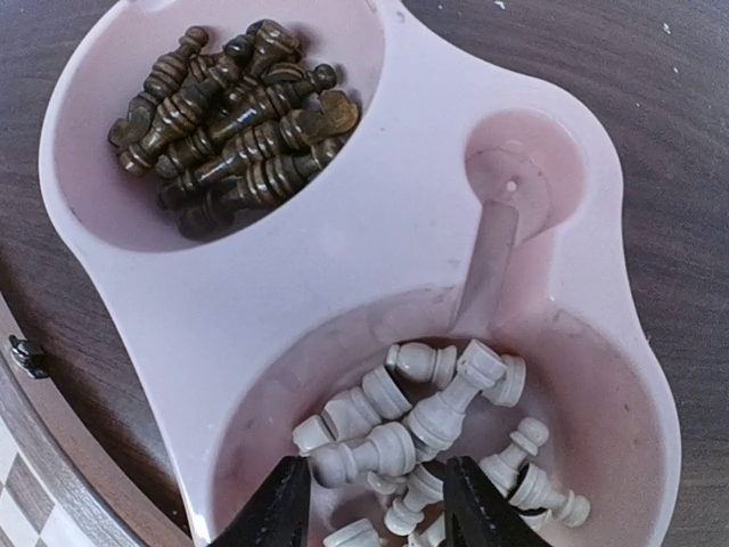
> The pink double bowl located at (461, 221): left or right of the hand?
Right.
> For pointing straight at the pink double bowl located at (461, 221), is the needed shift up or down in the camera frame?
Up.
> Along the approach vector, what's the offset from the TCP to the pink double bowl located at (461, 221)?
2.2 centimeters.
